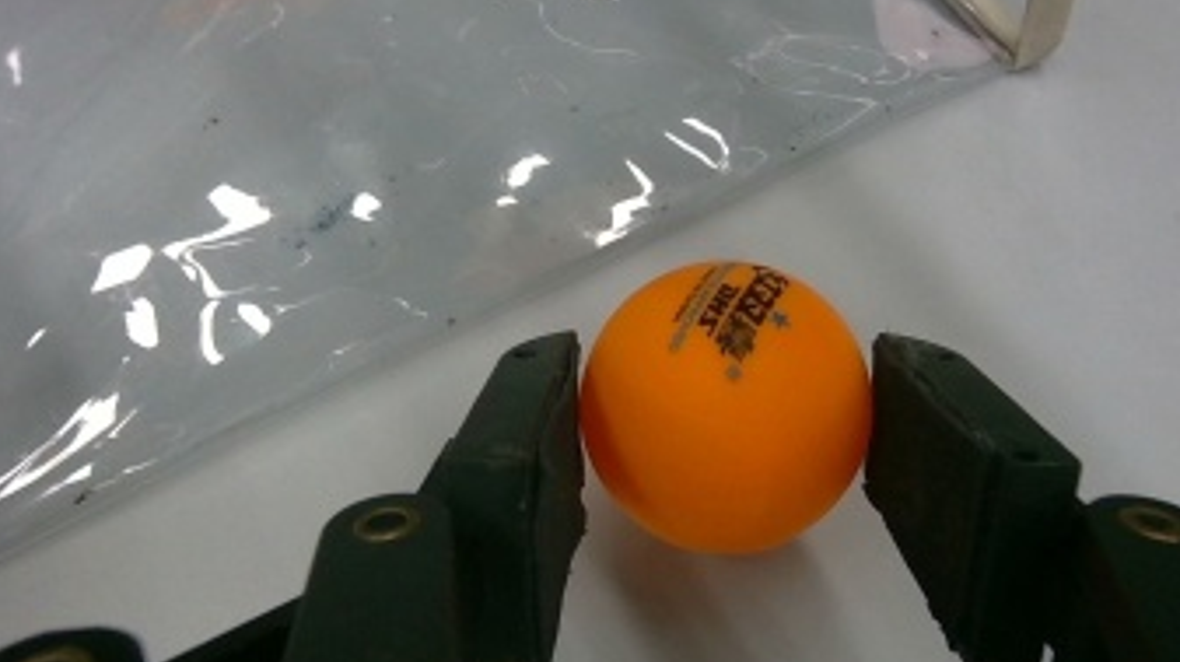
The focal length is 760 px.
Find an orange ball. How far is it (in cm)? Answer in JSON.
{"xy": [723, 411], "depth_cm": 7.6}
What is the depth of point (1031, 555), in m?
0.070
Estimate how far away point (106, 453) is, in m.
0.124
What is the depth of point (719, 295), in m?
0.080
